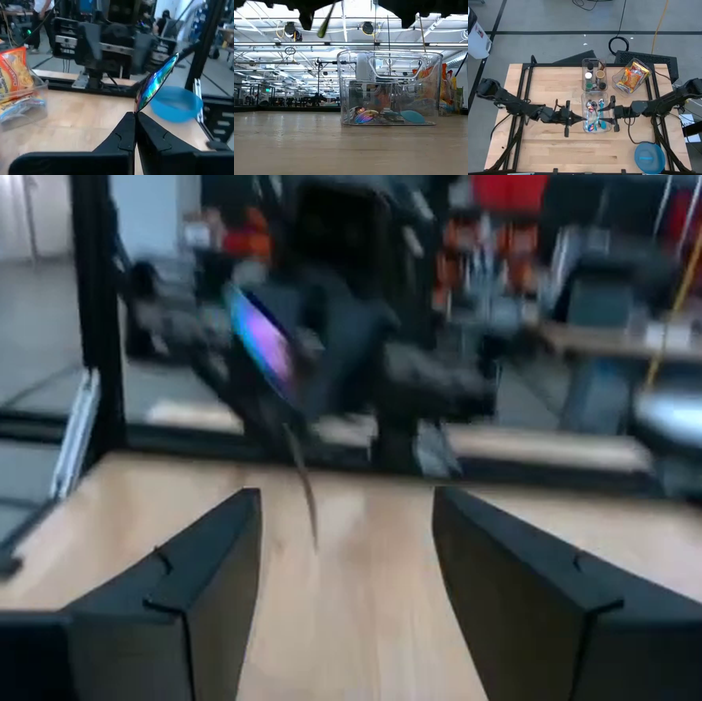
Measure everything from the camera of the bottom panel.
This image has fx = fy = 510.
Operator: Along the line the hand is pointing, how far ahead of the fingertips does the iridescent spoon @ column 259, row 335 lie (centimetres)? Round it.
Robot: 12 cm
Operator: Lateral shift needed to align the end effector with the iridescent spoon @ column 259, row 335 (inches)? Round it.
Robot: Left 1 in
